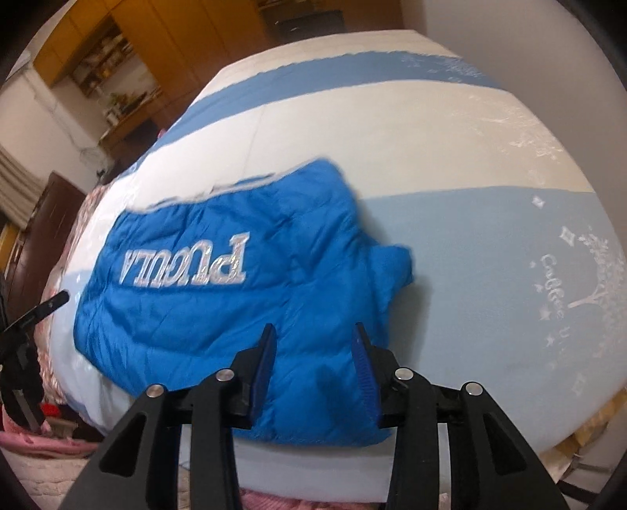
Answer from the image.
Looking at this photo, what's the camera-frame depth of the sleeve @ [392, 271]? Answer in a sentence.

The z-distance from the camera to the sleeve @ [392, 271] is 17.8 cm.

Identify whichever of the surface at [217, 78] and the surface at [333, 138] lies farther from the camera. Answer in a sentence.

Depth comparison of the surface at [217, 78] and the surface at [333, 138]: the farther is the surface at [217, 78].

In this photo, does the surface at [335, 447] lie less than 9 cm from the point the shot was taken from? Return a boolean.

False

